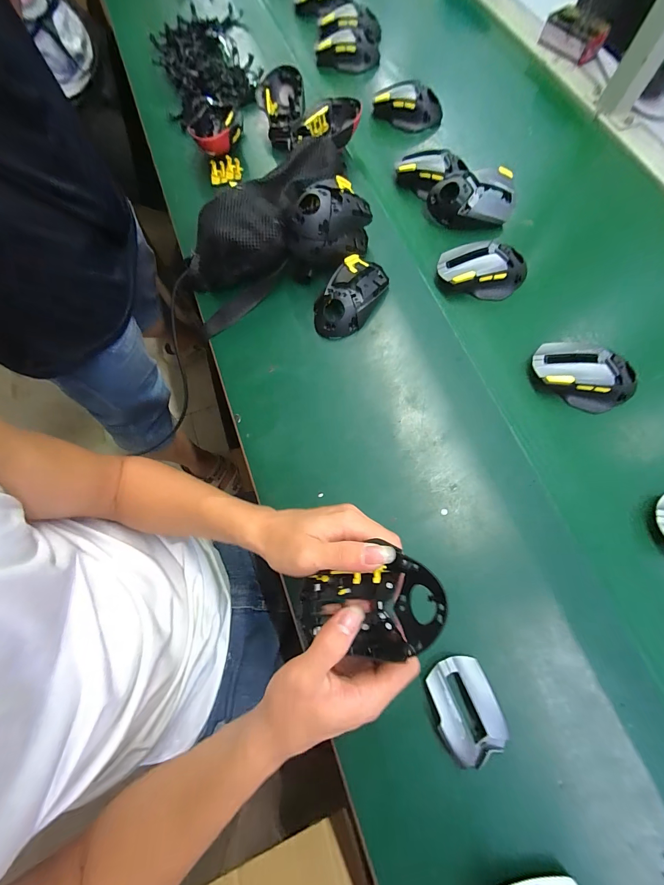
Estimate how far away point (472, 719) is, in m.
0.29
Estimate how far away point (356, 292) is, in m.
0.40
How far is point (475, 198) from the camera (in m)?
0.42
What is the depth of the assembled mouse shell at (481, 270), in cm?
42.6
